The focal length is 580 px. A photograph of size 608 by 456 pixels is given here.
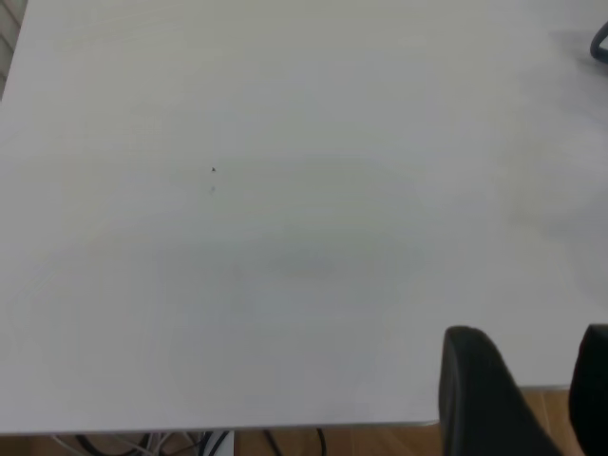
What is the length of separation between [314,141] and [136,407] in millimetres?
289

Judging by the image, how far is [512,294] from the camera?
49.5 centimetres

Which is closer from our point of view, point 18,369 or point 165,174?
point 18,369

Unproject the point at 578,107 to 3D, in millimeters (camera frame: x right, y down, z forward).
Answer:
(264, -126, 581)

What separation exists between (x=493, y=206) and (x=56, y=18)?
50.8 centimetres

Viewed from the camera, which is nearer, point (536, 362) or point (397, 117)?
point (536, 362)

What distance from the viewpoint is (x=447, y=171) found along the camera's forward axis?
551mm

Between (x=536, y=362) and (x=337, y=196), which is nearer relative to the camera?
(x=536, y=362)

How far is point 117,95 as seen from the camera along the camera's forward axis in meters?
0.60

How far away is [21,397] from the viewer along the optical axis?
1.530 feet

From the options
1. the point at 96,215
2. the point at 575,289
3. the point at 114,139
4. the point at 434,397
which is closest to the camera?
the point at 434,397

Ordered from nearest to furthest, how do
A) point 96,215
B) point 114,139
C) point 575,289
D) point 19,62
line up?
point 575,289 → point 96,215 → point 114,139 → point 19,62

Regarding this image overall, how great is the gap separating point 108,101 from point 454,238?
0.37 metres

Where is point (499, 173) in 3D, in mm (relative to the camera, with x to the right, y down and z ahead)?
(177, -58, 549)

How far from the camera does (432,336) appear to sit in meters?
0.48

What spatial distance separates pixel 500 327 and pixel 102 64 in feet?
1.55

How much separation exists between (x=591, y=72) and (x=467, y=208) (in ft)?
0.69

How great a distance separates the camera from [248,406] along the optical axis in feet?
1.51

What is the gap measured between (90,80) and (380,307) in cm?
38.1

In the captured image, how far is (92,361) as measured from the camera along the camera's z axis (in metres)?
0.48

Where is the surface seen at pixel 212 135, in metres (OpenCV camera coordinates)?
(-0.097, -0.099, 0.575)

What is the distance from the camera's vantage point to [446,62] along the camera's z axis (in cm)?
61.0

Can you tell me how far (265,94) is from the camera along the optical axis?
59.6 cm
